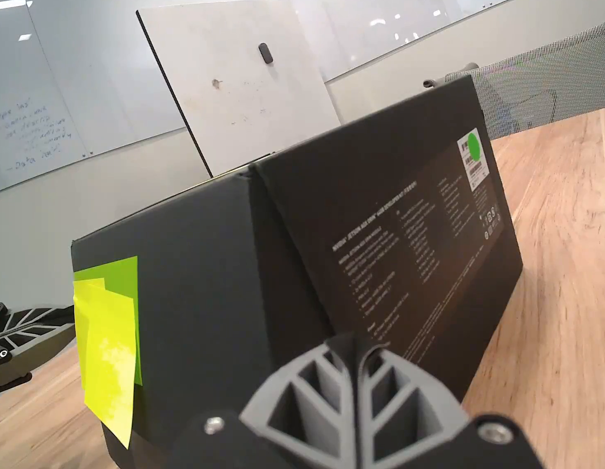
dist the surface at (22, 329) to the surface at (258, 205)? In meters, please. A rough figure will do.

It's about 0.26 m.

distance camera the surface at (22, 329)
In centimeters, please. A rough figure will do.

The depth is 28 cm.

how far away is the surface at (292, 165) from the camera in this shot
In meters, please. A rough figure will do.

Roughly 0.14 m.

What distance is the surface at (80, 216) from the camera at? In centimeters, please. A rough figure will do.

The depth is 192 cm.

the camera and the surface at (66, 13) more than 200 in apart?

no

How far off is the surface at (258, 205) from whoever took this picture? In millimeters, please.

Depth: 128 mm.

